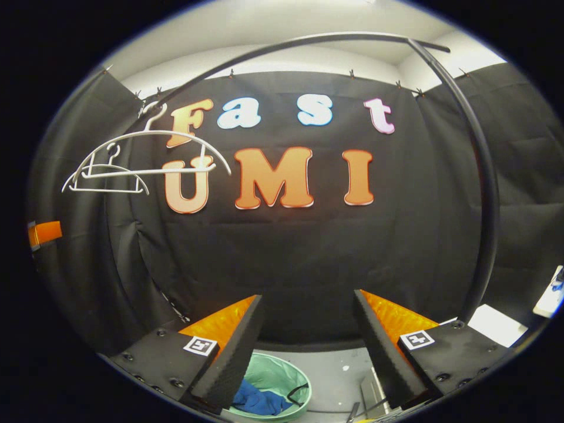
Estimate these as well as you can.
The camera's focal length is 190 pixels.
Looking at this photo, would you say the surface at (x=329, y=325) is nearer to the camera than the surface at (x=230, y=198)? True or false?
Answer: False
How far do you reckon the surface at (x=342, y=234) is from the surface at (x=415, y=189)? (in cm) Number only.
Answer: 55.6
Not the pixel distance, the real one: how far is the surface at (x=145, y=239) from the surface at (x=230, y=198)? (in cm) Number only.
Answer: 62.3
What's the distance from my viewpoint to the surface at (x=342, y=234)? (in cm) Number only.
Answer: 94.3
how far away is the surface at (x=265, y=140) from the camera in this shot
(in cm) Number only.
Answer: 84.7
Find the real distance, not the image one, between the surface at (x=354, y=273) and the surface at (x=329, y=325). (in cm) Number only.
Answer: 47.9
Guess how far the surface at (x=145, y=239) is from the lens. (in cm) Number only.
Answer: 89.4
